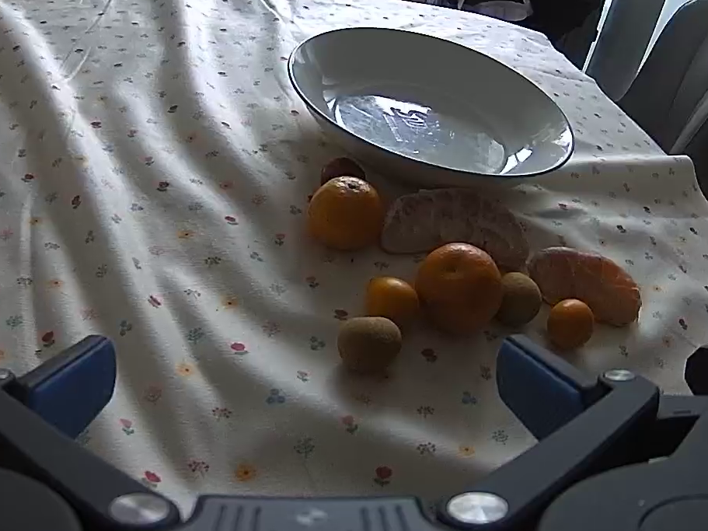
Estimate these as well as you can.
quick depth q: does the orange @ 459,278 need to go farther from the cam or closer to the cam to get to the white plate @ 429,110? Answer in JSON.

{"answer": "farther"}

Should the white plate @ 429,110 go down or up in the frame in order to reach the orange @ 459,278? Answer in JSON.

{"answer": "down"}

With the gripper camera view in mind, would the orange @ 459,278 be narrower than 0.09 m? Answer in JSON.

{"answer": true}

